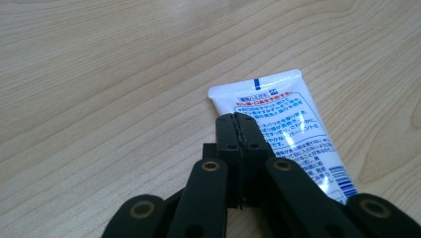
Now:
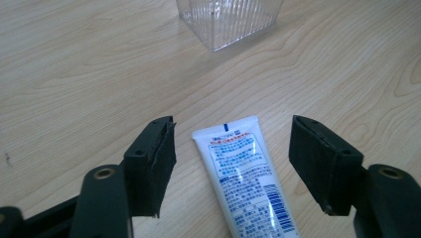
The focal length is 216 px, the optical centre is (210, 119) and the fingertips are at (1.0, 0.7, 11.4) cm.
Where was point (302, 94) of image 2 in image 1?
[360, 48]
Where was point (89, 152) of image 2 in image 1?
[58, 107]
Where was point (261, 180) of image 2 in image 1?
[324, 159]
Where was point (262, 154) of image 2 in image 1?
[317, 121]
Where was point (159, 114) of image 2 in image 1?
[164, 62]
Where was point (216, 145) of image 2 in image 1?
[246, 107]
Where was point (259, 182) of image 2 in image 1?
[321, 163]
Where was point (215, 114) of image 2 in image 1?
[244, 66]
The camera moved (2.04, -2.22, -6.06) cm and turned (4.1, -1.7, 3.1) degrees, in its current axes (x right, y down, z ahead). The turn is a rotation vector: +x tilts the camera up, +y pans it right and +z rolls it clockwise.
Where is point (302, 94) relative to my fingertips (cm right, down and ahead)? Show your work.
Match in image 1: (360, 48)
Lens distortion: small
Without the rotation = (360, 48) rotated by (-4.1, 1.7, -3.1) degrees = (363, 55)
Shift in x = 363 - 302 = 61 px
Pixels from centre = 363 - 210 = 153 px
Depth = (focal length * move right - pixels from centre * move ahead) / shift = (216 * 2.04 - 153 * (-6.06)) / 61 = (440.64 - (-927.18)) / 61 = 1367.82 / 61 = 22.4 cm
Right of the camera = (x - centre x) * depth / focal length = (302 - 210) * 22.4 / 216 = 9.5 cm
Down from the camera = (y - centre y) * depth / focal length = (94 - 119) * 22.4 / 216 = -2.6 cm
From the fingertips = (right, down, depth) - fingertips = (9.5, -2.6, 22.4) - (1.0, 0.7, 11.4) = (8.5, -3.3, 11.0) cm
Would the fingertips close on that exact spot? no
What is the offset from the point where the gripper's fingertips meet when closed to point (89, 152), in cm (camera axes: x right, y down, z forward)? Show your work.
Match in image 1: (58, 107)
Lens distortion: small
Without the rotation = (58, 107) rotated by (-4.1, 1.7, -3.1) degrees = (67, 130)
Shift in x = 67 - 89 = -22 px
Pixels from centre = 67 - 210 = -143 px
Depth = (focal length * move right - pixels from centre * move ahead) / shift = (216 * 2.04 - (-143) * (-6.06)) / (-22) = (440.64 - 866.58) / (-22) = -425.94 / (-22) = 19.4 cm
Right of the camera = (x - centre x) * depth / focal length = (89 - 210) * 19.4 / 216 = -10.9 cm
Down from the camera = (y - centre y) * depth / focal length = (152 - 119) * 19.4 / 216 = 3.0 cm
From the fingertips = (right, down, depth) - fingertips = (-10.9, 3.0, 19.4) - (1.0, 0.7, 11.4) = (-11.9, 2.3, 8.0) cm
Would the fingertips close on that exact spot? no
